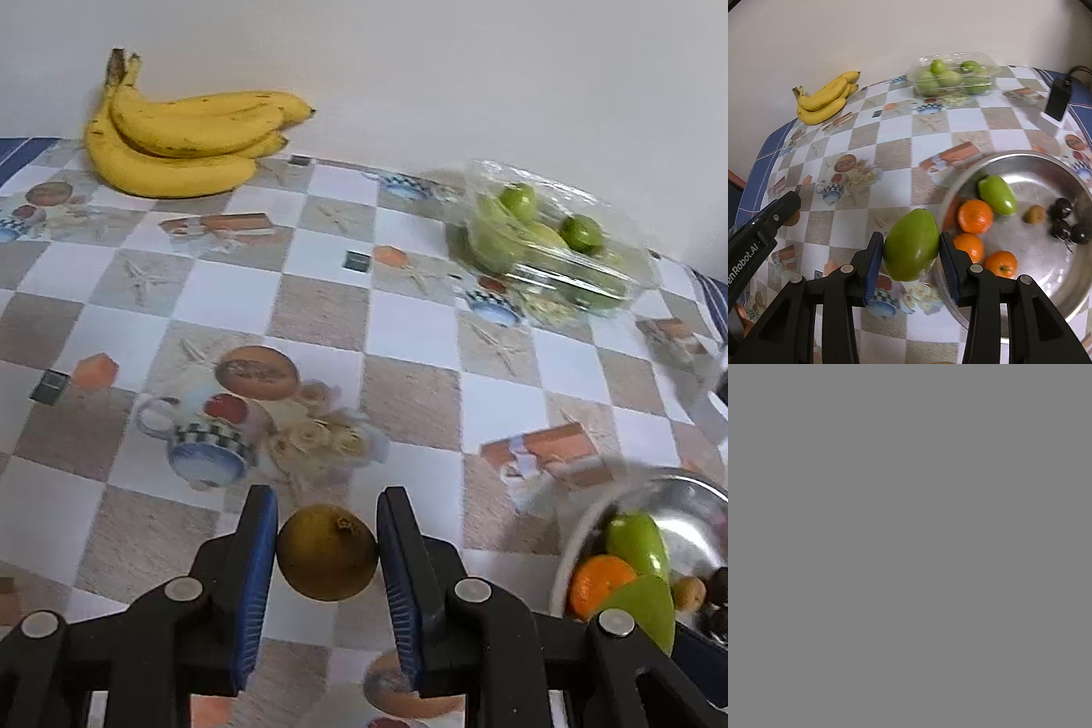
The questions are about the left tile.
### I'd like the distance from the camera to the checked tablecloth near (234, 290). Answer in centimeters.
33 centimeters from the camera.

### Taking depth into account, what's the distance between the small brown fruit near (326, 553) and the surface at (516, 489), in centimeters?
Best guess: 20 centimeters.

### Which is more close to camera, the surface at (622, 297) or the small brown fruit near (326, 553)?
That's the small brown fruit near (326, 553).

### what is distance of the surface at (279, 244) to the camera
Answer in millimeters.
373 millimeters, roughly.

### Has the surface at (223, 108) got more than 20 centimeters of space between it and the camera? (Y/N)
Y.

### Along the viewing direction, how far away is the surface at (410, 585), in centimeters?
Looks like 8 centimeters.

